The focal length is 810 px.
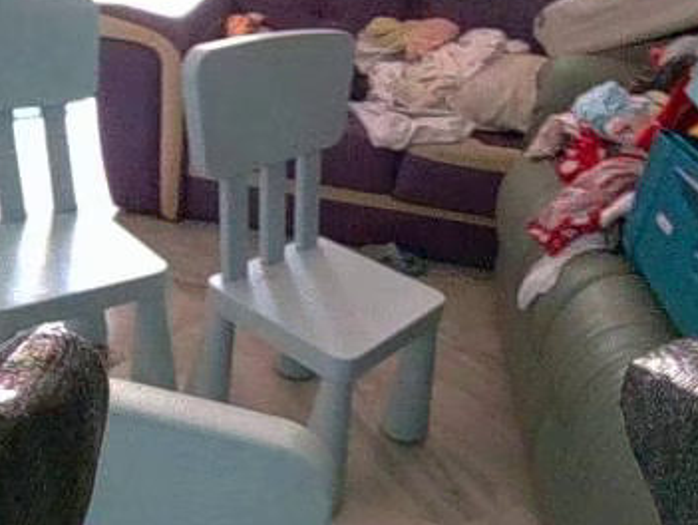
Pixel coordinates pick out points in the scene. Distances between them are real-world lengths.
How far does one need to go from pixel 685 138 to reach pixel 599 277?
20.4 centimetres

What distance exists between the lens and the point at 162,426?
0.373 m

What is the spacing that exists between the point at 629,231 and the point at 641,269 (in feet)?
0.220

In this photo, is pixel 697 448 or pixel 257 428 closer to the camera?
pixel 697 448

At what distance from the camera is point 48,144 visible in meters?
1.262

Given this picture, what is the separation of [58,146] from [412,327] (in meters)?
0.626

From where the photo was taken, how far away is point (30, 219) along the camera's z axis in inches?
49.83

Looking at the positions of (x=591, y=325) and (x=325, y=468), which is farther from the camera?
(x=591, y=325)

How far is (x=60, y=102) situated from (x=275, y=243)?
405 mm

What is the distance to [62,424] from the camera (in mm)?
82

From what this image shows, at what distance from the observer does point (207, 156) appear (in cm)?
106.7

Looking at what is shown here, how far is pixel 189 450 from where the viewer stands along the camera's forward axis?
0.376m

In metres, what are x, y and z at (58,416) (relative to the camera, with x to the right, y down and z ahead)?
(-0.030, 0.016, 0.082)

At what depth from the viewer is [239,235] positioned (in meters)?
1.175

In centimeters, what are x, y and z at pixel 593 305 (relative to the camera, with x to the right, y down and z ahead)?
(31.7, 5.7, 106.5)

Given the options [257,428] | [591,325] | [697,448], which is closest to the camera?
[697,448]

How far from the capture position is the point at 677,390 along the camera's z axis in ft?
0.295

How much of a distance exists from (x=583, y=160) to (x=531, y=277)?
0.212m

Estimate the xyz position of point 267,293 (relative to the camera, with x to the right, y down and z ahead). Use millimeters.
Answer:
(-119, 47, 1177)

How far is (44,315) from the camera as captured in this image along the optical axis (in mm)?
1074

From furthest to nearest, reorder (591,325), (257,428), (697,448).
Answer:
1. (591,325)
2. (257,428)
3. (697,448)

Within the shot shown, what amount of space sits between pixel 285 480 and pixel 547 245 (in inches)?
35.23

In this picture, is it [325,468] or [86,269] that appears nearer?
[325,468]
